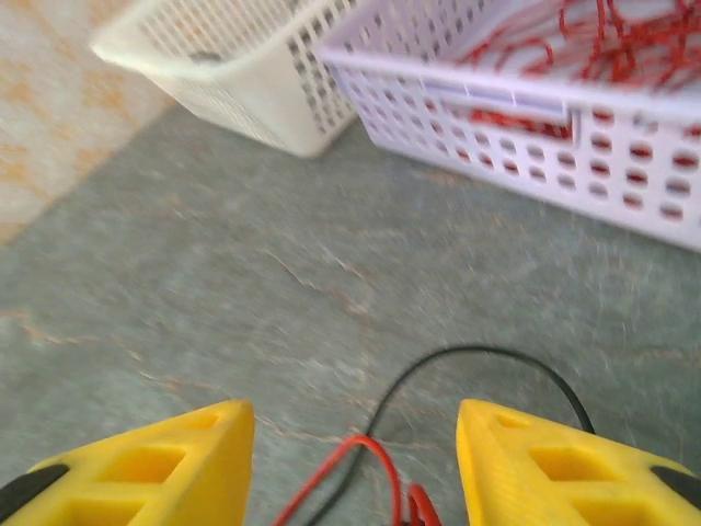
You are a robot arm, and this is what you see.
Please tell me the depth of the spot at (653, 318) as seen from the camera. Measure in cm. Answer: 17.9
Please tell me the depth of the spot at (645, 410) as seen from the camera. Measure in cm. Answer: 16.1
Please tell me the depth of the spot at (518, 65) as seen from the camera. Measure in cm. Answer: 30.5
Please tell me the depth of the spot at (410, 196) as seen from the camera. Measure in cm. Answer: 27.1
